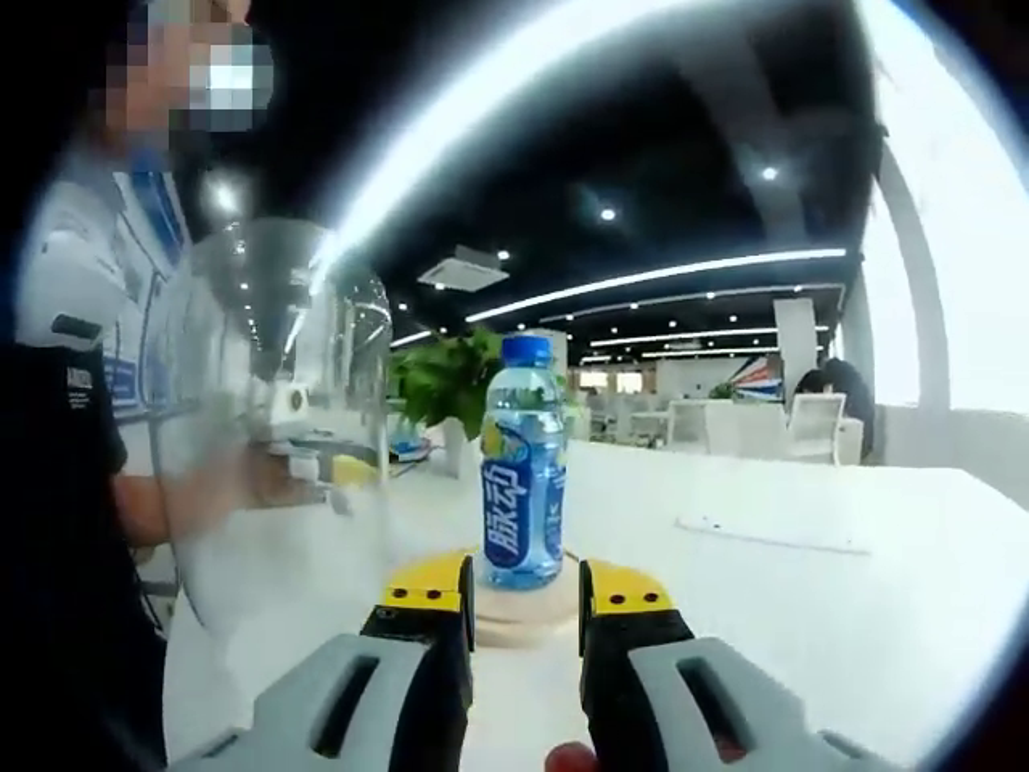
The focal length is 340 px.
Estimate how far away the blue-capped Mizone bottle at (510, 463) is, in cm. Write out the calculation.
Physical size ≈ 6.4 cm
Edge pixels: (481, 463), (565, 463)
Size in pixels = 565 − 481 = 84 px
Depth = focal length × physical size / size in pixels = 340 × 6.4 / 84 = 25.9 cm
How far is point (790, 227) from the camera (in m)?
2.411
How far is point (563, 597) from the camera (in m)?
0.240
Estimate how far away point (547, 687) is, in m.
0.147
